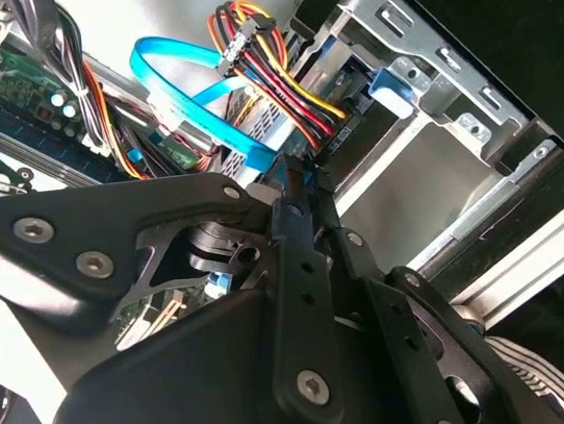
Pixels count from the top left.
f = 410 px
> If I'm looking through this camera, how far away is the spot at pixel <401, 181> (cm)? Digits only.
25.3
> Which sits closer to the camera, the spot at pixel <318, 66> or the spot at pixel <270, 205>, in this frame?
spot at pixel <270, 205>
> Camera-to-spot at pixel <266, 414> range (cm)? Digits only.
6.2
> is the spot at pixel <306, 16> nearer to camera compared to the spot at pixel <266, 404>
No
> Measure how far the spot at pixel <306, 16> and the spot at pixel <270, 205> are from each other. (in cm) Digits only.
5.7
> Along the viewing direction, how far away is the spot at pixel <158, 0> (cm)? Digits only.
26.4
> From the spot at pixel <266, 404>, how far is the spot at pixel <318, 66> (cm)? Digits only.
13.9
